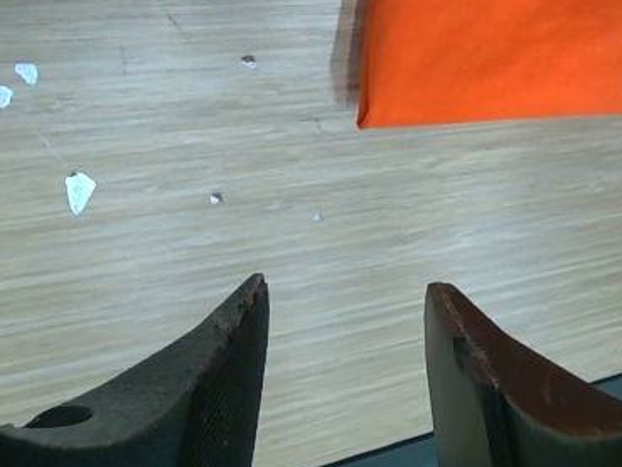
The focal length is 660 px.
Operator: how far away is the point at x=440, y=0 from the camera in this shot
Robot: 20.7 centimeters
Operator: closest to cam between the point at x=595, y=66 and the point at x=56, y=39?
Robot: the point at x=56, y=39
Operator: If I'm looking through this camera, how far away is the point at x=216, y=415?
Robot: 9.0 centimeters
